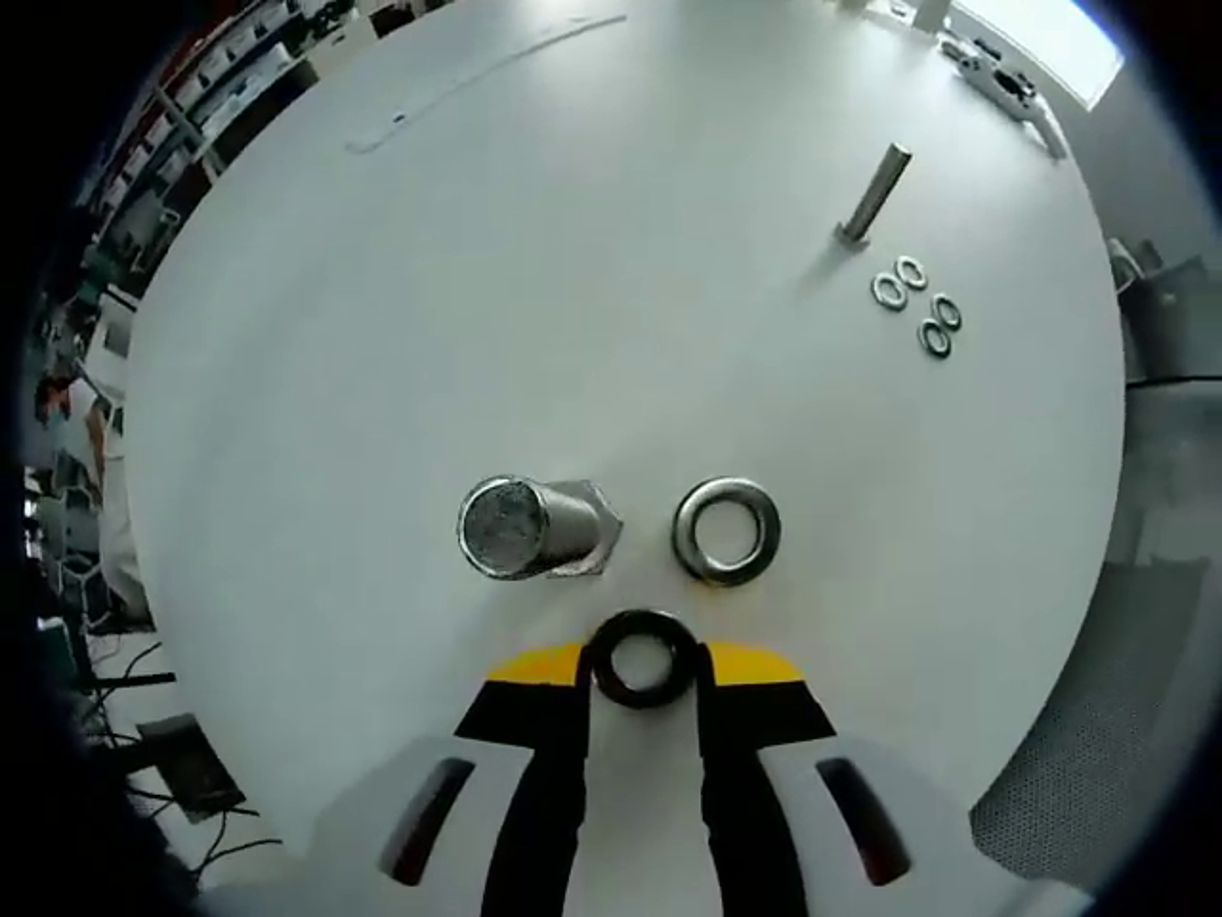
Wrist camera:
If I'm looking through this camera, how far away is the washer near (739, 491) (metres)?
0.129 m
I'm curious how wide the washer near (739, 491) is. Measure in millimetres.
35 mm
